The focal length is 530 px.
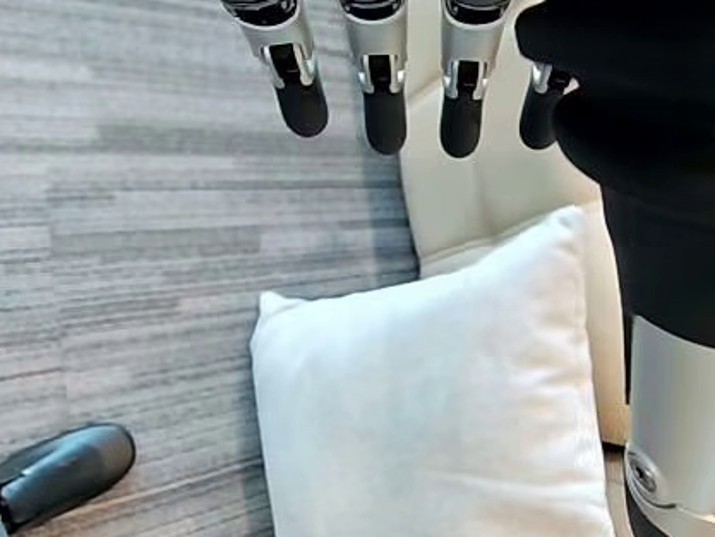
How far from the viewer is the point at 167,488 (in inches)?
22.57

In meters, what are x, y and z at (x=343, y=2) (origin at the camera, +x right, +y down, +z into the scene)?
(-0.003, -0.069, 0.138)

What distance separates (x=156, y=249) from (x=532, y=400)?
0.423 meters

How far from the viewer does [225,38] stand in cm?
66.0

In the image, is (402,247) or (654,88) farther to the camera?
(402,247)

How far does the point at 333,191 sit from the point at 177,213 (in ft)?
0.608

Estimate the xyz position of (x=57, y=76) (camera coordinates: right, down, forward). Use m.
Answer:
(-0.305, -0.198, 0.586)

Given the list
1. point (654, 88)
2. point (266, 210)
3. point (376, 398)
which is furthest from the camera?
point (266, 210)

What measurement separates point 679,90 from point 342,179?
658 mm

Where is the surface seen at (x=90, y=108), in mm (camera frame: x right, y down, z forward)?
(-276, -168, 594)

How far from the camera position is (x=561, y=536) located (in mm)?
352

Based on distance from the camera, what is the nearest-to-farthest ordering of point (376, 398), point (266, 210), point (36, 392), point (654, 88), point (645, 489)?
1. point (654, 88)
2. point (645, 489)
3. point (376, 398)
4. point (36, 392)
5. point (266, 210)

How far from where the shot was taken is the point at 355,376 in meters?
0.456

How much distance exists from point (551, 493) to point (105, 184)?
0.513 m

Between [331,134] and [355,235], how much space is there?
136mm

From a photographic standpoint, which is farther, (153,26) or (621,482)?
(153,26)

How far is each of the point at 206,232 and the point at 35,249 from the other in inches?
6.14

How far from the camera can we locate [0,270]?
0.545 metres

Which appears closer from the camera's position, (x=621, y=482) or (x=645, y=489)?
(x=645, y=489)

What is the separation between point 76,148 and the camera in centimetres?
58.3

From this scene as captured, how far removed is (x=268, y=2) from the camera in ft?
0.417

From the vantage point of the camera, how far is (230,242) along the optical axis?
62.8cm

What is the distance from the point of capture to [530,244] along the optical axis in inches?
14.52
